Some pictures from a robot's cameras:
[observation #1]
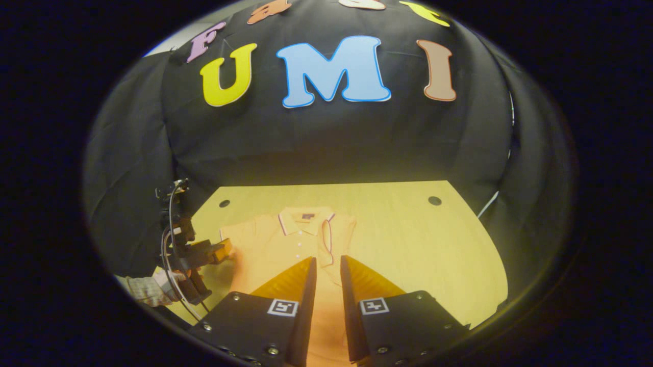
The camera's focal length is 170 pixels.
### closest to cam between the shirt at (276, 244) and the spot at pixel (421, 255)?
The spot at pixel (421, 255).

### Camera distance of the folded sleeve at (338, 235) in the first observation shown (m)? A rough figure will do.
Approx. 0.43m.

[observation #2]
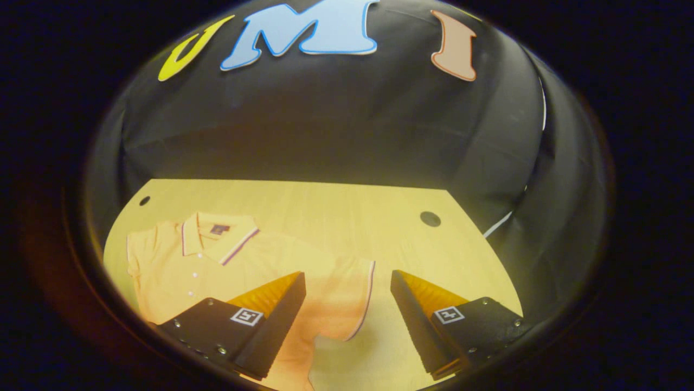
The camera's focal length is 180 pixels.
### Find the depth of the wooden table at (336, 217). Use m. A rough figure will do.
Approx. 0.36m.

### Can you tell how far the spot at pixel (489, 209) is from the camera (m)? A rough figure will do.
Approx. 0.41m.

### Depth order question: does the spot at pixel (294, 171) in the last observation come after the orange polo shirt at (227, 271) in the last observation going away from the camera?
Yes.

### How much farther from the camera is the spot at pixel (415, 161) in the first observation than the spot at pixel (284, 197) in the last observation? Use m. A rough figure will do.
0.17m.

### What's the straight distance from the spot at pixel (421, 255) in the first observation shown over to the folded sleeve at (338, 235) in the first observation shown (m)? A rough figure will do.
Approx. 0.23m.

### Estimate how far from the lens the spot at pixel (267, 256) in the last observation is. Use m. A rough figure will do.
Approx. 0.25m.

